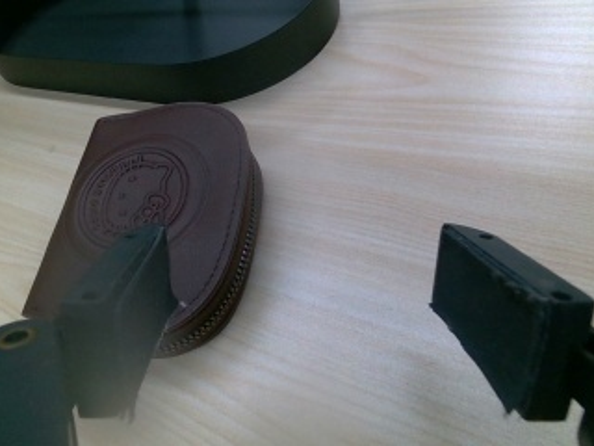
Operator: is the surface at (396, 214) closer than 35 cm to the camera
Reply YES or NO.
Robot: YES
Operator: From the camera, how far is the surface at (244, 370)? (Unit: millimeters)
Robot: Around 147 mm.
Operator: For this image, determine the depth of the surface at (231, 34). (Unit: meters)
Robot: Approximately 0.266 m.
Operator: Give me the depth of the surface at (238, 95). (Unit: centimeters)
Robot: The surface at (238, 95) sits about 22.9 cm away.
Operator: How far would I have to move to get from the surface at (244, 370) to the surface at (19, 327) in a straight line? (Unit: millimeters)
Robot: Close to 97 mm.
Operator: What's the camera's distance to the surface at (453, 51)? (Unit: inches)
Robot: It's 8.7 in away.
